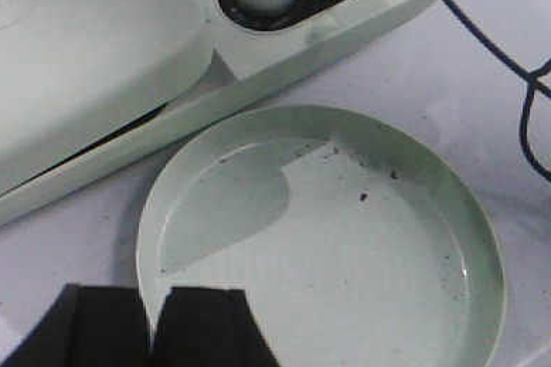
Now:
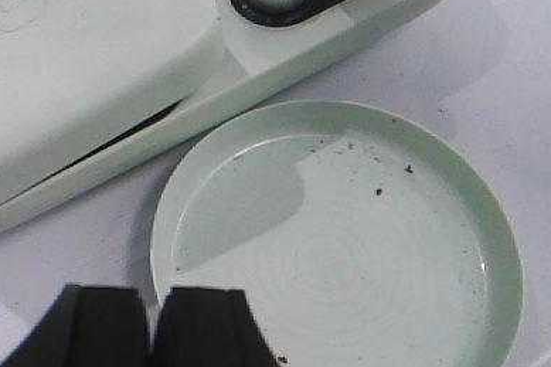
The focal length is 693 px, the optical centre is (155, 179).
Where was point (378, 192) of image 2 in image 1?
[363, 197]
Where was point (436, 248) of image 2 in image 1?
[419, 253]
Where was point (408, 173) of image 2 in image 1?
[393, 179]
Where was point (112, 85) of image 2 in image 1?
[100, 86]
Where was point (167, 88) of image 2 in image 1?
[155, 90]
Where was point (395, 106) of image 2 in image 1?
[381, 112]
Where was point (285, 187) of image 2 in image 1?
[271, 191]
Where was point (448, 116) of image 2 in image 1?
[432, 123]
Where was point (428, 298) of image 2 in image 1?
[410, 303]
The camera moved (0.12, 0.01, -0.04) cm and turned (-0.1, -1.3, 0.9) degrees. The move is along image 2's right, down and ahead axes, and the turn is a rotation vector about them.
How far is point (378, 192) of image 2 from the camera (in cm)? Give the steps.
Match in image 1: (363, 197)
Lens distortion: small
With the camera's turn undone = (363, 197) rotated by (0.1, 1.3, -0.9) degrees = (381, 192)
Disparity in x = 381 - 378 = 3 px, too small to triangulate
Depth by eye: about 38.8 cm
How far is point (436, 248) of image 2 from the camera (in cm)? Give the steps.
Match in image 1: (419, 253)
Lens distortion: small
With the camera's turn undone = (419, 253) rotated by (0.1, 1.3, -0.9) degrees = (438, 248)
Disparity in x = 438 - 436 = 2 px, too small to triangulate
Depth by eye: about 37.1 cm
